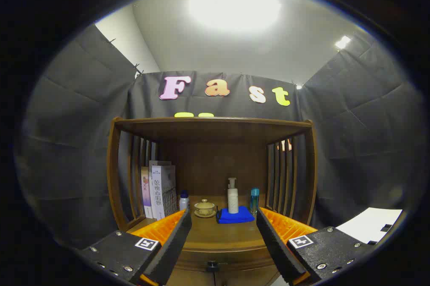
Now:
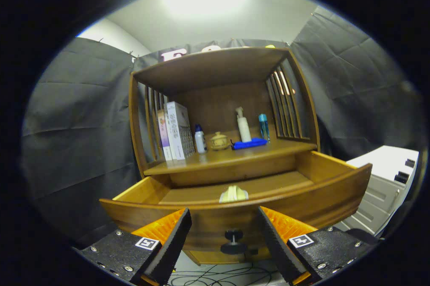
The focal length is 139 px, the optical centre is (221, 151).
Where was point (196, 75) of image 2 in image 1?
[193, 134]
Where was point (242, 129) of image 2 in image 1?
[231, 200]
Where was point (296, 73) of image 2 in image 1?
[310, 163]
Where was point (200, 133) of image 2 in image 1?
[185, 200]
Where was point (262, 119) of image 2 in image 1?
[255, 193]
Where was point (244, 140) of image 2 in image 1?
[230, 211]
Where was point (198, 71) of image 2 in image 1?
[195, 132]
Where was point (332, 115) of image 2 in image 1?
[325, 176]
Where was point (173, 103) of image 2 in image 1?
[159, 168]
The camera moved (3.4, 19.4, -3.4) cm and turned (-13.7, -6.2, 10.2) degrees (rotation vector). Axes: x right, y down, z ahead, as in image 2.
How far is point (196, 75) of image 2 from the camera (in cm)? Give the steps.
Match in image 1: (193, 134)
Lens distortion: too large to triangulate
Depth ≈ 47.9 cm
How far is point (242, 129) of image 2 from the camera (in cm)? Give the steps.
Match in image 1: (231, 200)
Lens distortion: too large to triangulate
Depth ≈ 59.8 cm
